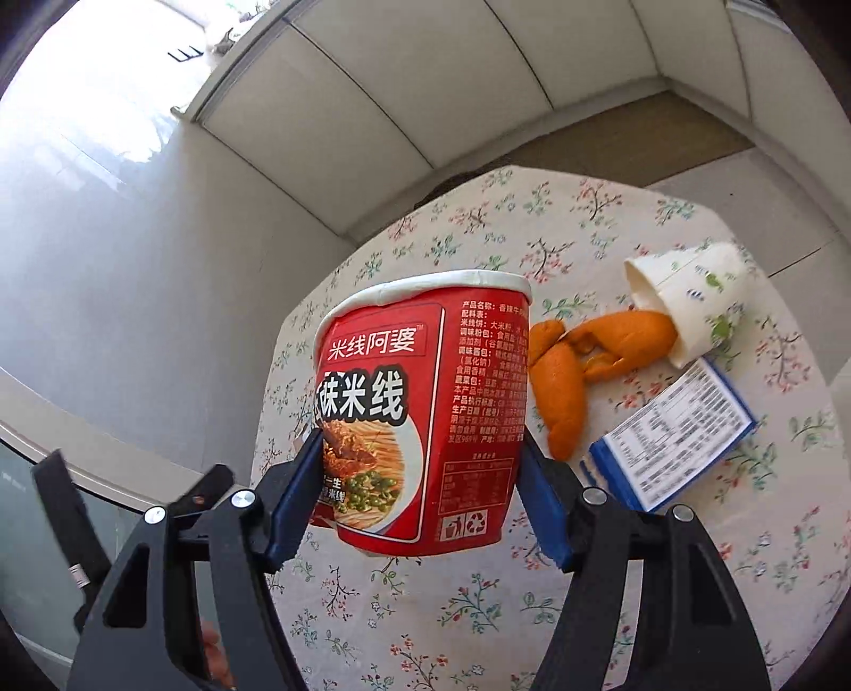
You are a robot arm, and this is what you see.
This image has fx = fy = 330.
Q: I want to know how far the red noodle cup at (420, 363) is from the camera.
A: The camera is 92 mm from the red noodle cup at (420, 363).
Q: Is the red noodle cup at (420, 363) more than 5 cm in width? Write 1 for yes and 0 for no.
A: 1
